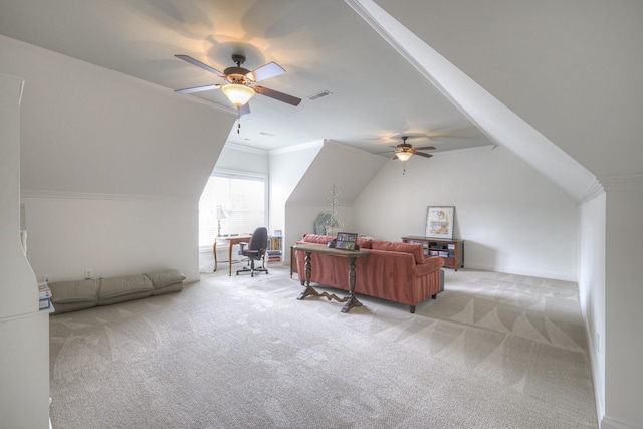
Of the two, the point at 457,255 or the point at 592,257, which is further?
the point at 457,255

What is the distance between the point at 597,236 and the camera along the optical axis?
2.42m

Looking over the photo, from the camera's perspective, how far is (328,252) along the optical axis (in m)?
4.12

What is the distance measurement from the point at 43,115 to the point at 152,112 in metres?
1.11

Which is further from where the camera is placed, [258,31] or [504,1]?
[258,31]

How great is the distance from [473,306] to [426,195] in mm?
4047

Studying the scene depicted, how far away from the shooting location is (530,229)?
6.22m

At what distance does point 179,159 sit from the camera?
4703 mm

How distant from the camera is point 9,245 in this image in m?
1.51

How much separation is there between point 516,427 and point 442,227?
5881 millimetres

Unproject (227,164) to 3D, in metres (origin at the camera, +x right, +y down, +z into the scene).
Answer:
(-2.22, -1.19, 6.75)

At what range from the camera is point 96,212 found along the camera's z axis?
4406 mm

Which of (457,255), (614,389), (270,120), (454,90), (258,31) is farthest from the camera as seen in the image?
(457,255)

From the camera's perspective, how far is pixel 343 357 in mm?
2738

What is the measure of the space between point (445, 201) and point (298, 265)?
437 centimetres

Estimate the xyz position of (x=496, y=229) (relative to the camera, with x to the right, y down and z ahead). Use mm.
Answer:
(4095, 352, 6660)

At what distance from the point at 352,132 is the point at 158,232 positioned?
4.08 m

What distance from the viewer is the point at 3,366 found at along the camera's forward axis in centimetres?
150

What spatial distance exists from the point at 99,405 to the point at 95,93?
3293mm

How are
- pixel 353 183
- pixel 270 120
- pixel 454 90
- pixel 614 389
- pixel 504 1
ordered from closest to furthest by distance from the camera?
pixel 504 1 < pixel 614 389 < pixel 454 90 < pixel 270 120 < pixel 353 183

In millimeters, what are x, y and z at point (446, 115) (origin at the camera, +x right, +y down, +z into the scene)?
(1996, -1588, 4551)

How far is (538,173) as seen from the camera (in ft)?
20.2

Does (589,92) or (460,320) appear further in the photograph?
(460,320)
